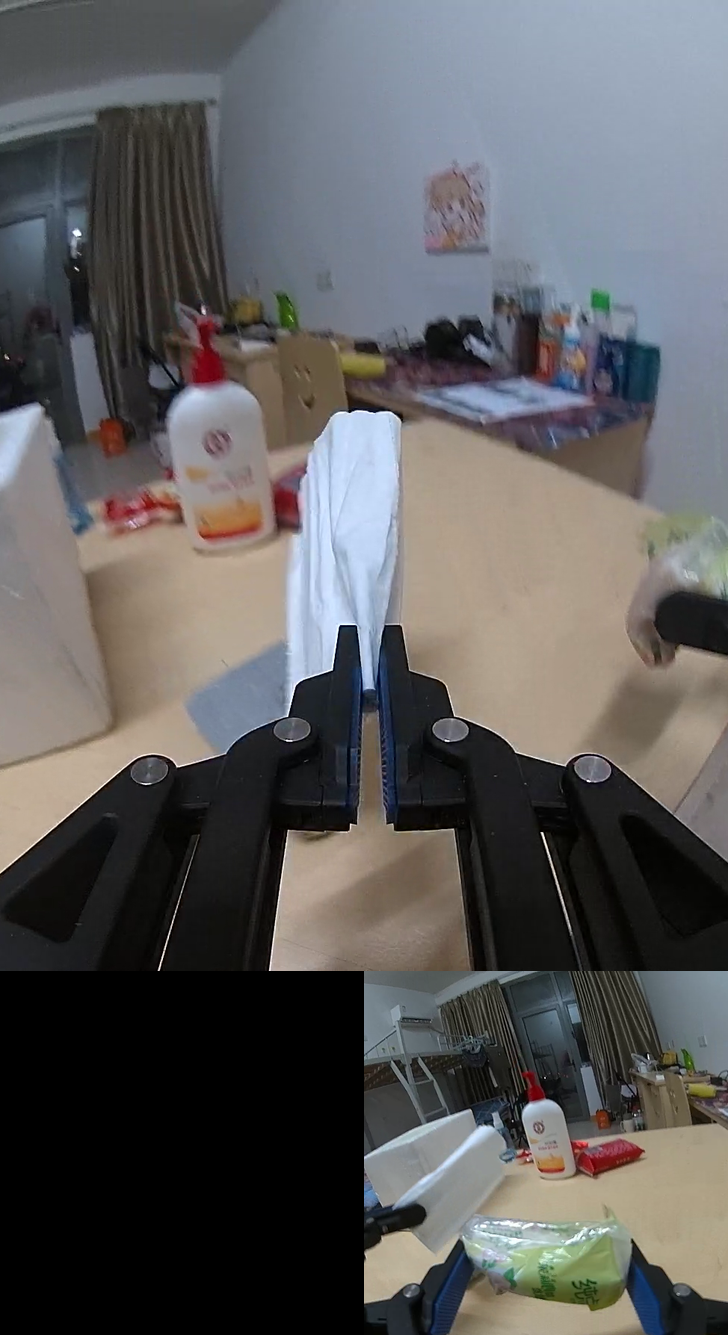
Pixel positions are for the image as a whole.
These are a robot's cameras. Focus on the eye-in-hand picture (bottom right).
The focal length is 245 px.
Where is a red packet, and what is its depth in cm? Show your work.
Location: (608, 1155)
Endpoints: (605, 1142), (614, 1168)
Size in the image = √((614 − 605)² + (1168 − 1142)²) = 28 px
Physical size ≈ 5.0 cm
Distance from the camera = focal length × physical size ÷ size in the image = 245 × 5.0 ÷ 28 = 43.8 cm
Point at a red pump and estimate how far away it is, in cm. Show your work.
Location: (546, 1141)
Endpoints: (530, 1071), (559, 1179)
Size in the image = √((559 − 530)² + (1179 − 1071)²) = 112 px
Physical size ≈ 19.7 cm
Distance from the camera = focal length × physical size ÷ size in the image = 245 × 19.7 ÷ 112 = 43.1 cm
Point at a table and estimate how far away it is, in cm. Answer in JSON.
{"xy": [705, 1204], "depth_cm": 27.2}
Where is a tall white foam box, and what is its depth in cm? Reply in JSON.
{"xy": [425, 1138], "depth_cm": 32.5}
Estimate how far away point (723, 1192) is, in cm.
27.9
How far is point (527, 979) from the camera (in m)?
2.998
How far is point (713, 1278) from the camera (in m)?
0.174
